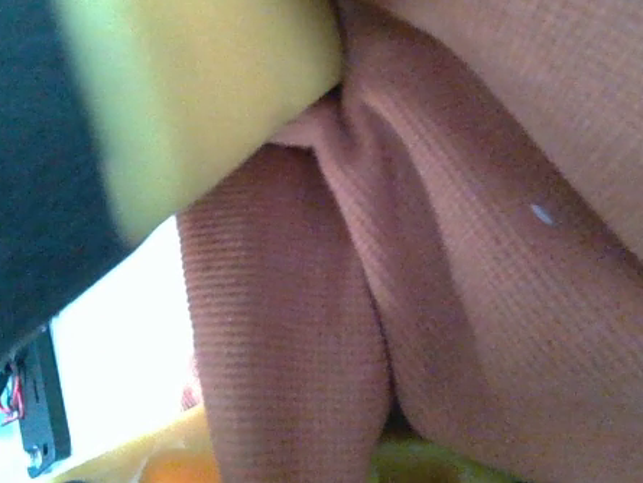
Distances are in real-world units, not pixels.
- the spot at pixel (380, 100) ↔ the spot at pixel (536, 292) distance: 25 mm
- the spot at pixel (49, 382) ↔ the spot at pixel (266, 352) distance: 336 mm
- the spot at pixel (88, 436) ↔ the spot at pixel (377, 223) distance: 298 mm
